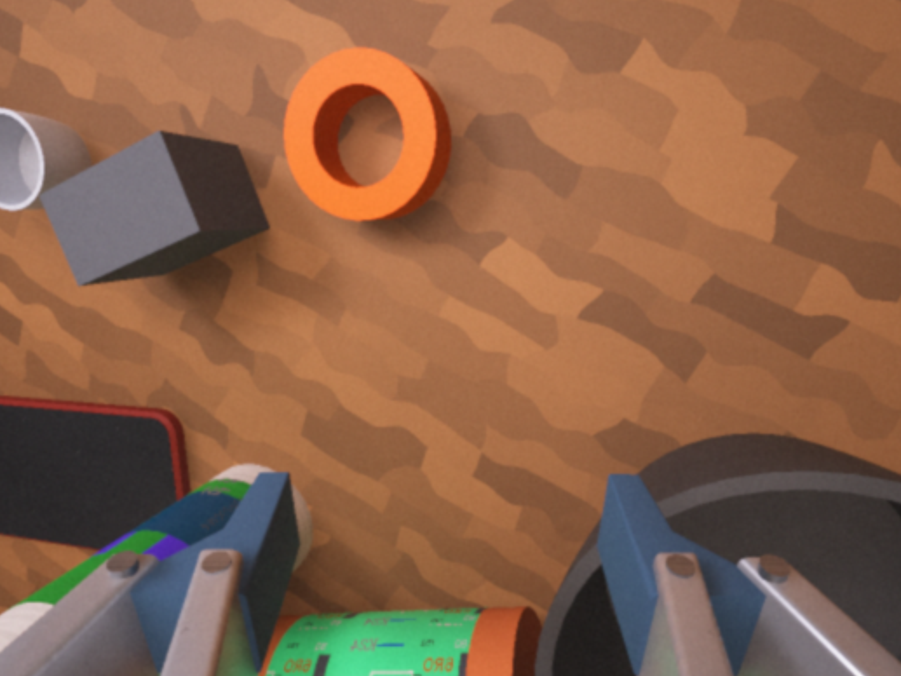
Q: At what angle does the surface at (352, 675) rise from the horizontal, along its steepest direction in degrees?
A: 57
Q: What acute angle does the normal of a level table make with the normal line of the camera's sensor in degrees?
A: 19
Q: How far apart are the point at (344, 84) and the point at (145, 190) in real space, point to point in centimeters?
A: 7
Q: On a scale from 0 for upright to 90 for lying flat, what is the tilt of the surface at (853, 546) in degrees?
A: 90
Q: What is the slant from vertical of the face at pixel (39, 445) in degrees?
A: 90
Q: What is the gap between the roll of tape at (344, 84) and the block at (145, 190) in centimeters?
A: 3
